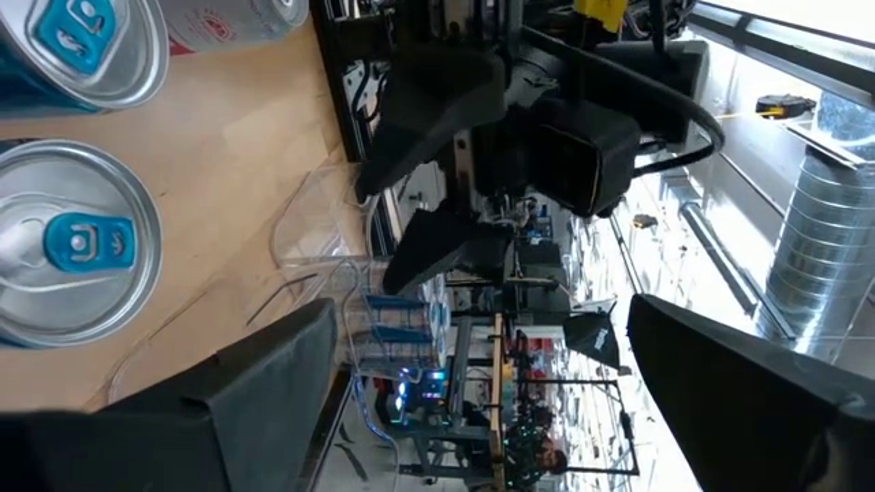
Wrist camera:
Prompt: The soda can at 211,25 is on the left or the right of the end effector?
Response: Left.

Prompt: In the wrist cam, what up/down offset separates the end effector's pointing axis from the soda can at 211,25? [mm]
Response: 85 mm up.

